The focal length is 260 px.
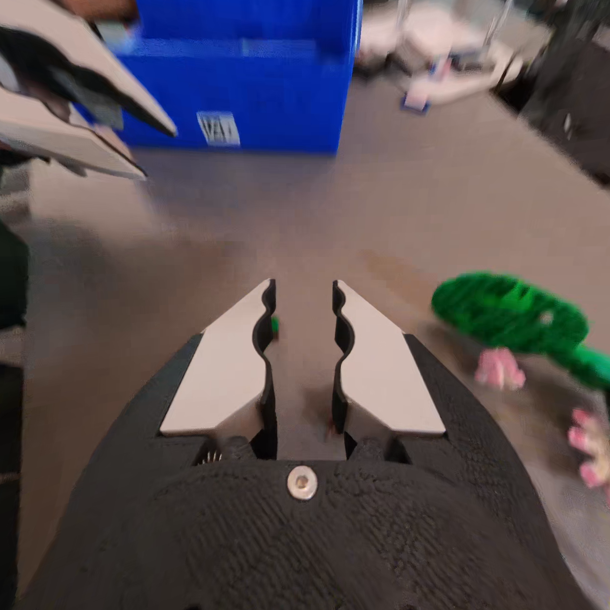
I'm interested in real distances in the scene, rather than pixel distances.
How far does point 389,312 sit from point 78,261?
30.7 centimetres

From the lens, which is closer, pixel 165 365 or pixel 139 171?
pixel 165 365

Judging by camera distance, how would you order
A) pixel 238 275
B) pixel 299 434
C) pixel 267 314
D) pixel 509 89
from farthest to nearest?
pixel 509 89, pixel 238 275, pixel 299 434, pixel 267 314

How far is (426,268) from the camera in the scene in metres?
0.241

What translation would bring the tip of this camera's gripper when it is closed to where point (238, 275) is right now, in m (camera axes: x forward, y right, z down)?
(0.091, -0.063, -0.014)

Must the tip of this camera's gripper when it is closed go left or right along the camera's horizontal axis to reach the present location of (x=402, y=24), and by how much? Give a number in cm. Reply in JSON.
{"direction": "right", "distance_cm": 15.3}

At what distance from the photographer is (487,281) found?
0.168 meters

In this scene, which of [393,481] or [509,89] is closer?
[393,481]

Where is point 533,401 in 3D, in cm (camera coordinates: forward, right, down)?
(19.3, 17.2, 7.3)

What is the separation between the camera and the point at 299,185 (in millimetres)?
288

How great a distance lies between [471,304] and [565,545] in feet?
0.522

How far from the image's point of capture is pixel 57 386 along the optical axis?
0.208m

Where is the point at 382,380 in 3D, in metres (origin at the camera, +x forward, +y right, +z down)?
(0.076, 0.023, 0.022)

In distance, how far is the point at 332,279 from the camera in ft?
0.786

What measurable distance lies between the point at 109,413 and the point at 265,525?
217 mm

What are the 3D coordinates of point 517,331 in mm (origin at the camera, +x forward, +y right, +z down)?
(178, 148, 18)

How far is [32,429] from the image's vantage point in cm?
19.6

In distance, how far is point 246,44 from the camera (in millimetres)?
367

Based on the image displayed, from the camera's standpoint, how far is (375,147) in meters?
0.308

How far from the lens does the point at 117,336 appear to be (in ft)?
0.733

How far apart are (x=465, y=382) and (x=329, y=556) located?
0.659ft

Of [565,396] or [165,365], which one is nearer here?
[165,365]

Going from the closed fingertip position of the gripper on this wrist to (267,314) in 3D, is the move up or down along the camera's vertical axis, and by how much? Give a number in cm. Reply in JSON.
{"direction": "down", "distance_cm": 1.7}

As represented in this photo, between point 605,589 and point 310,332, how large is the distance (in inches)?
9.31

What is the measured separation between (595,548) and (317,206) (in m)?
0.328

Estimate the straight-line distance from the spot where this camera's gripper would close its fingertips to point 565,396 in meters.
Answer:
0.218

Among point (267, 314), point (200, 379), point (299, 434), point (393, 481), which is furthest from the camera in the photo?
point (299, 434)
